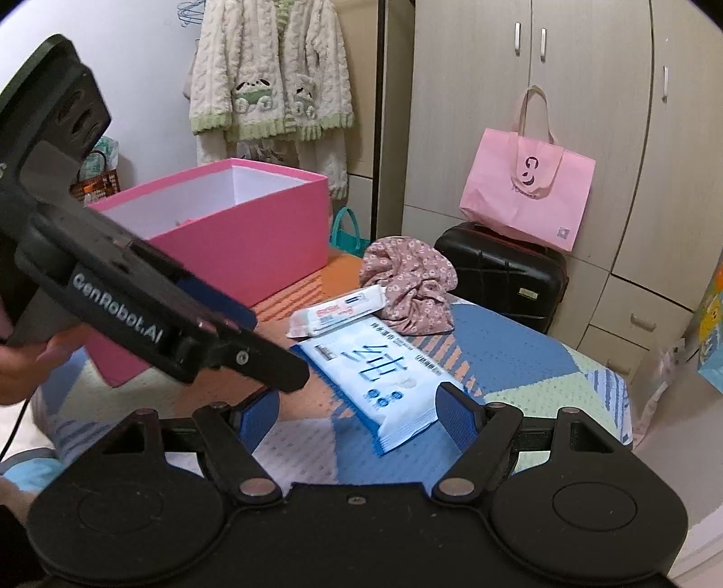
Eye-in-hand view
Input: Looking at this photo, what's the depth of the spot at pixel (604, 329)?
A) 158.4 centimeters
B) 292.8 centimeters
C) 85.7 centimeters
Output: C
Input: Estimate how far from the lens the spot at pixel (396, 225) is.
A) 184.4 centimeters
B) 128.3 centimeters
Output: B
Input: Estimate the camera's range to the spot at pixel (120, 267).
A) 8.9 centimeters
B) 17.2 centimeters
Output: A
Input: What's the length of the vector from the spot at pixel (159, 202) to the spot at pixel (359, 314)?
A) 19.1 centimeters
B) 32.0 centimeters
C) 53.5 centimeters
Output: B
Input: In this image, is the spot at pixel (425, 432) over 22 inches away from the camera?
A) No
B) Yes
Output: A
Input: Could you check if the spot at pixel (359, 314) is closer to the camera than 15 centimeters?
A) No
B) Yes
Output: A
